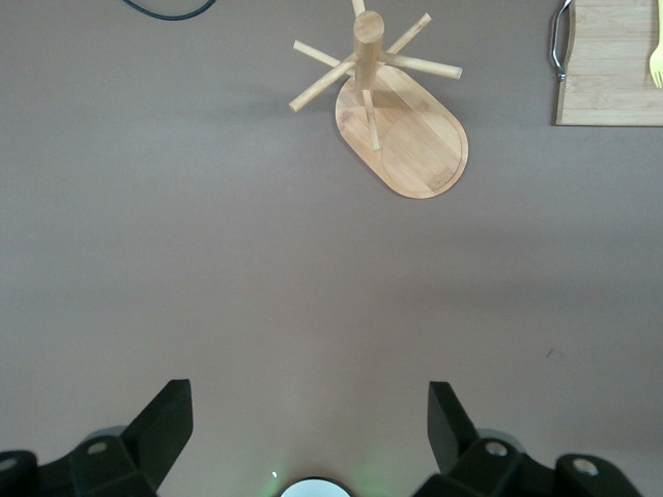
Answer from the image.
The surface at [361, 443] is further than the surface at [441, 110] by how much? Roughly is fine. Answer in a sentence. The gap is 117 mm.
